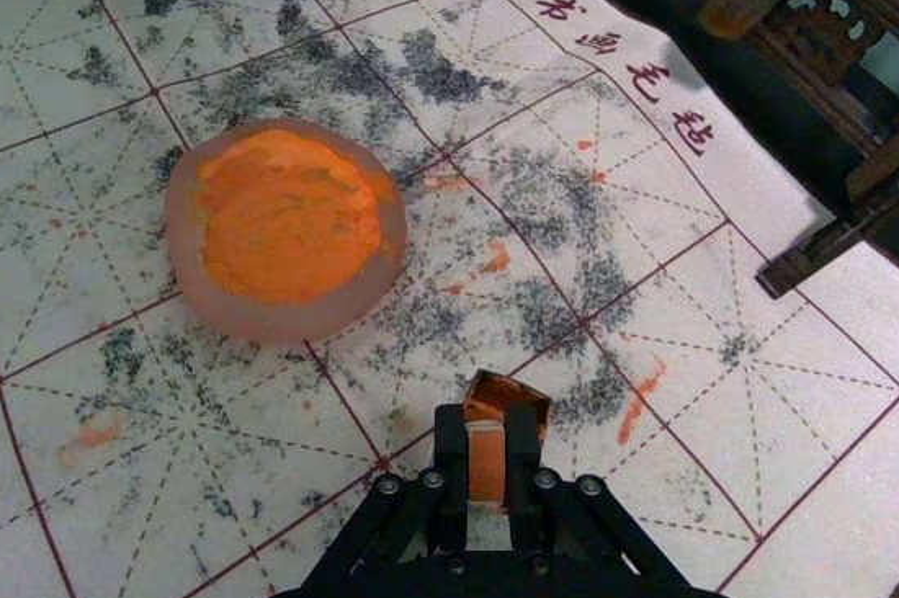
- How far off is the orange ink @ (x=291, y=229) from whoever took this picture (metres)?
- 0.257 metres.
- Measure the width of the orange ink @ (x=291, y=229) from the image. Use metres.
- 0.076 metres.
